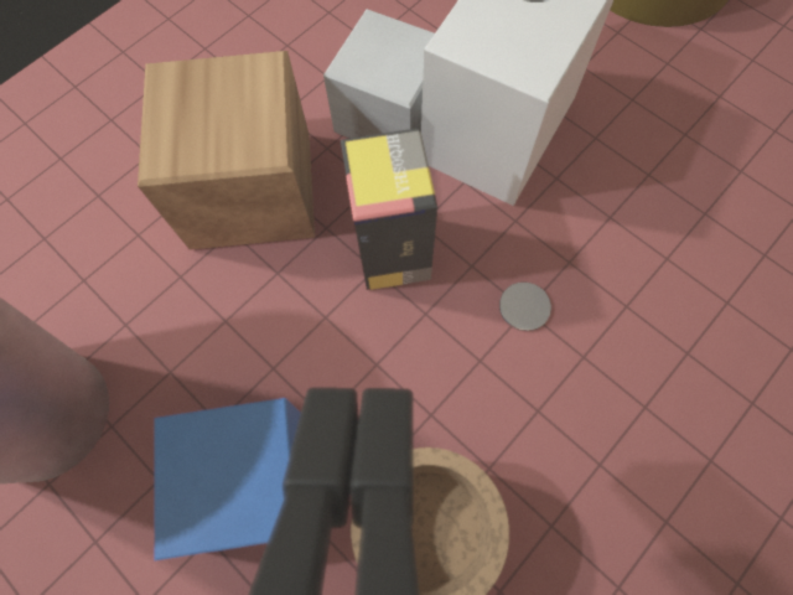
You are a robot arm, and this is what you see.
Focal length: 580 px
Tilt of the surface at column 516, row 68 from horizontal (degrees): 0°
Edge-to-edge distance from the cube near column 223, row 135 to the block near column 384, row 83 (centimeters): 1.1cm
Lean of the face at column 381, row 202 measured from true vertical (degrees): 90°
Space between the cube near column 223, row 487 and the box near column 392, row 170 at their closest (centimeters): 5.3cm
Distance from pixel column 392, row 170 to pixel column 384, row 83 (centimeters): 5.6cm
